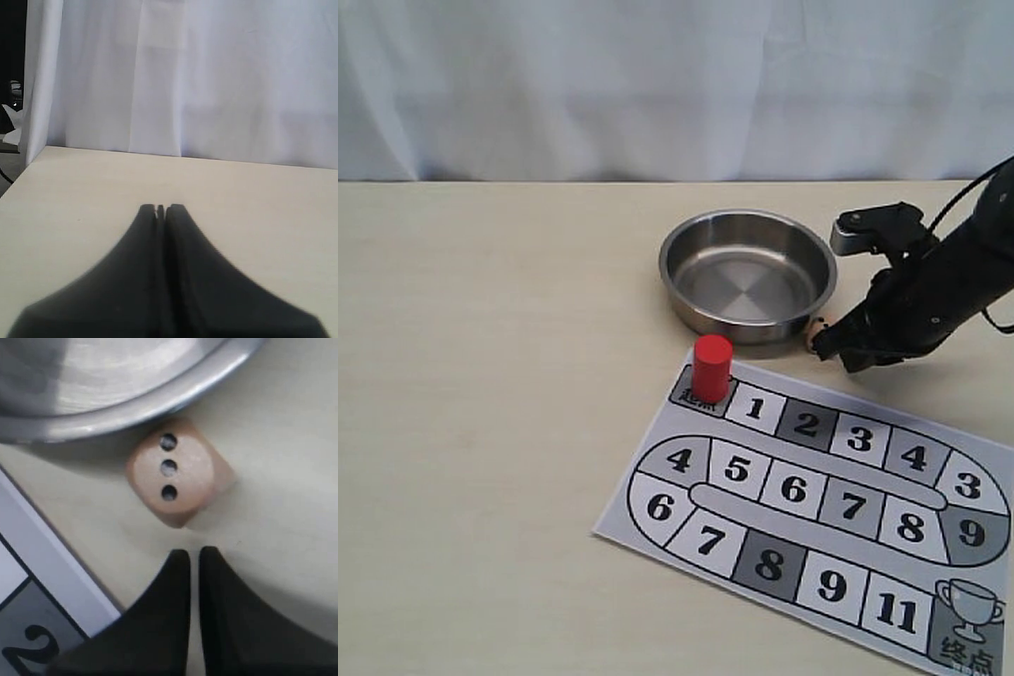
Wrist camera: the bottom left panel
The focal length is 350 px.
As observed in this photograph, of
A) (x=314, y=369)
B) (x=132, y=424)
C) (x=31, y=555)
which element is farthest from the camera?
(x=31, y=555)

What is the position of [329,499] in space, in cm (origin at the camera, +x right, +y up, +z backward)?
(6.0, 0.3, -12.8)

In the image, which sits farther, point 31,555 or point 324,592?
point 31,555

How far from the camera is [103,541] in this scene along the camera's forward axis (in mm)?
144

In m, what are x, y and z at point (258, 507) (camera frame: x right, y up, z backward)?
(0.035, 0.000, -0.133)

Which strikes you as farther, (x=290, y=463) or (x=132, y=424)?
(x=290, y=463)

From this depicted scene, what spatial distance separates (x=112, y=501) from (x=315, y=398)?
0.089 metres

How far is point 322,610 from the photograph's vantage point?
129mm

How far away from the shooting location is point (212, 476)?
10.6 cm

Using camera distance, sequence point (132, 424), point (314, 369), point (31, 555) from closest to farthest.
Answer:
point (132, 424), point (314, 369), point (31, 555)

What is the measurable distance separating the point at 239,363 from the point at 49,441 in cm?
5.7

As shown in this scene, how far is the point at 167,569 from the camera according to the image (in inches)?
3.95

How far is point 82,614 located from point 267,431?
10.4 centimetres

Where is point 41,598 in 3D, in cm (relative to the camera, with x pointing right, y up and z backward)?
(-5.3, -3.8, -14.9)

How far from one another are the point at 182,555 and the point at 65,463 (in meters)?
0.068

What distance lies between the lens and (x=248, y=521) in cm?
13.3

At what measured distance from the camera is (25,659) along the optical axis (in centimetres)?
15.0

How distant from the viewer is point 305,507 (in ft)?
0.425

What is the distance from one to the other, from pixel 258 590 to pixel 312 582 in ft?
0.066

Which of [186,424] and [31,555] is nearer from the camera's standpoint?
[186,424]

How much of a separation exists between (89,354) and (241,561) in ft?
0.342

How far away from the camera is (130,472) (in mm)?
113

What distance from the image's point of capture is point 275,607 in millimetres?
132
